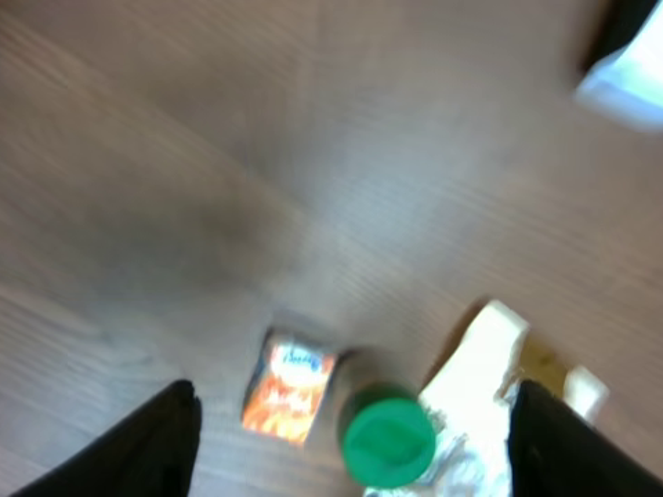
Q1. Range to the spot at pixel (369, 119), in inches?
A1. About 13.4 inches from the camera.

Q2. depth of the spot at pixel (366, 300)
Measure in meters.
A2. 0.362 meters or so.

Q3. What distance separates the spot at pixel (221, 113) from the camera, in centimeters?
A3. Maybe 32.7 centimeters.

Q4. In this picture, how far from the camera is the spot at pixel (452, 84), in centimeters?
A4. Looks like 34.4 centimeters.

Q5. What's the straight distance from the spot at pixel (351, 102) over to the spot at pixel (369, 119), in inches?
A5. I'd say 0.7 inches.

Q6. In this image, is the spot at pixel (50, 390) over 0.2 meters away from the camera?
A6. yep

